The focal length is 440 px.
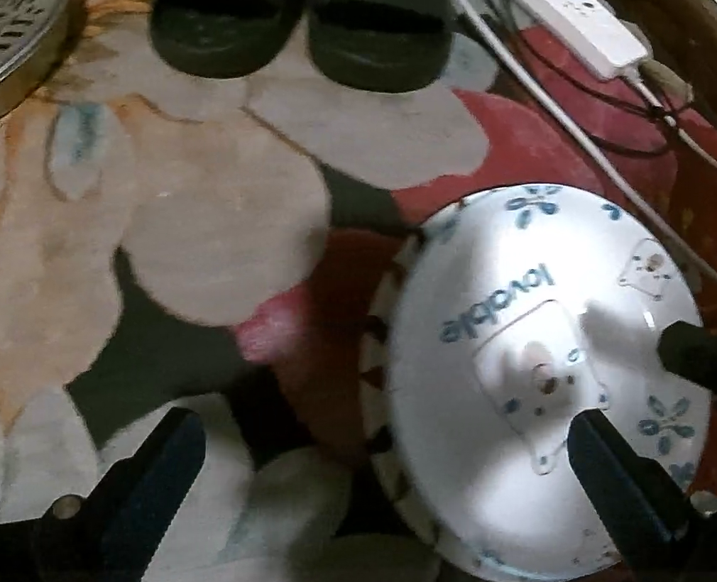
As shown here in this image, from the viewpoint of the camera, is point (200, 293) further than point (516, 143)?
No

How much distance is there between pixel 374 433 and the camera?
0.520 ft

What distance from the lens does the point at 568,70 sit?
0.300 metres

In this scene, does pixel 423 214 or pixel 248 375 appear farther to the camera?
pixel 423 214

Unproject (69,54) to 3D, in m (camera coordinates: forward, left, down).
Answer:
(0.223, 0.206, -0.164)

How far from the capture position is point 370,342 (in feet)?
0.557

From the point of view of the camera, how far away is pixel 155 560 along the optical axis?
0.157 meters

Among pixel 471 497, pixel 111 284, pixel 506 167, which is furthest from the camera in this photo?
pixel 506 167

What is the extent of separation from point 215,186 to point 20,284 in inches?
4.76

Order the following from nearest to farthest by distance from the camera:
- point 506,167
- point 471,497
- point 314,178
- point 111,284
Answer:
point 471,497, point 111,284, point 314,178, point 506,167

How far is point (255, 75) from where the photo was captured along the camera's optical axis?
24.0 cm

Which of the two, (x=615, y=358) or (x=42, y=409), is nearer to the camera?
(x=42, y=409)

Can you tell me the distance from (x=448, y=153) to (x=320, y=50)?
0.328 feet

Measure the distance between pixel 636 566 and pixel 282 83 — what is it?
0.275m

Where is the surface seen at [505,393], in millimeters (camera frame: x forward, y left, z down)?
(189, -67, 47)

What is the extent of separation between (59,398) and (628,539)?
0.224m

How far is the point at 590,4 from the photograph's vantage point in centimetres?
30.3

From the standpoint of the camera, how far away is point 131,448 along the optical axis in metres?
0.171

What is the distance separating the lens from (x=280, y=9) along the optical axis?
0.224 m

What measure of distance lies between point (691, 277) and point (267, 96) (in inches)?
12.74

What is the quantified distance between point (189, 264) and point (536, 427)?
0.600 feet

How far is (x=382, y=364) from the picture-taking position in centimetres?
16.0

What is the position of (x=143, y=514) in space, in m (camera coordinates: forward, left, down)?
(0.077, 0.047, 0.048)
